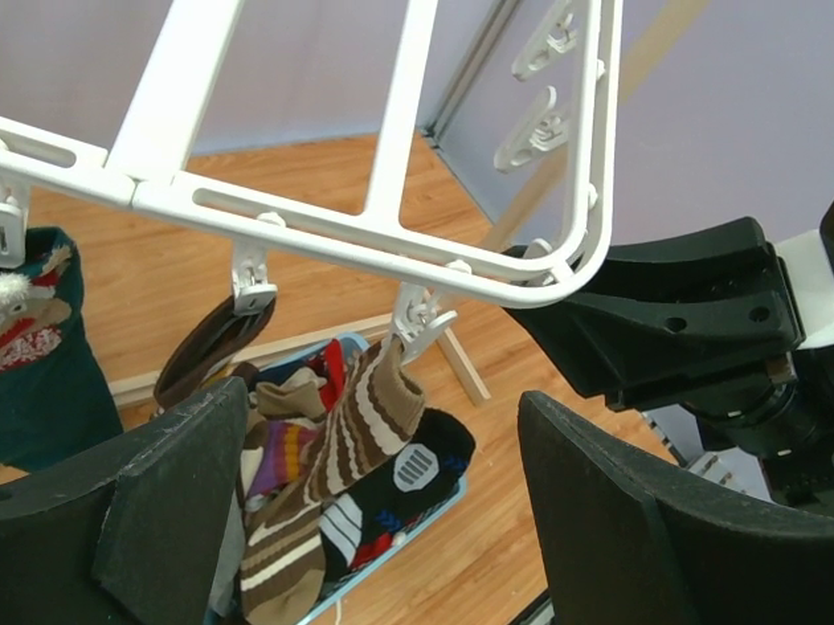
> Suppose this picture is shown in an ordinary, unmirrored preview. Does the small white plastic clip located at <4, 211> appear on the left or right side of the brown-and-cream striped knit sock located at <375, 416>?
left
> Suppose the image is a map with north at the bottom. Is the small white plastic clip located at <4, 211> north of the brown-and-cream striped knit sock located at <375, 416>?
no
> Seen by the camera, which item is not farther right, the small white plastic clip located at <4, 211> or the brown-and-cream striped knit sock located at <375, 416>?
the small white plastic clip
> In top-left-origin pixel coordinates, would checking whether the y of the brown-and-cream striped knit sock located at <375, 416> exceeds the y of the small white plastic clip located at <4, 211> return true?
yes
